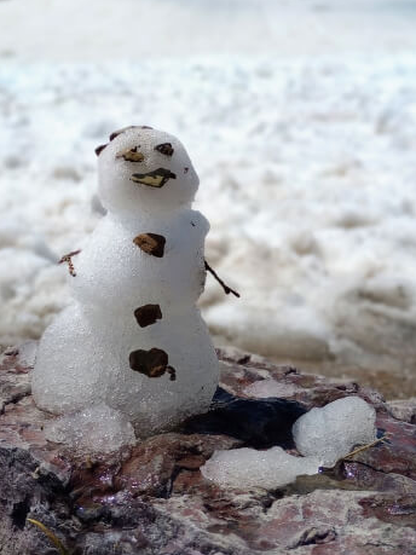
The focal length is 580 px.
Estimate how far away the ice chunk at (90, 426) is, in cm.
37.1
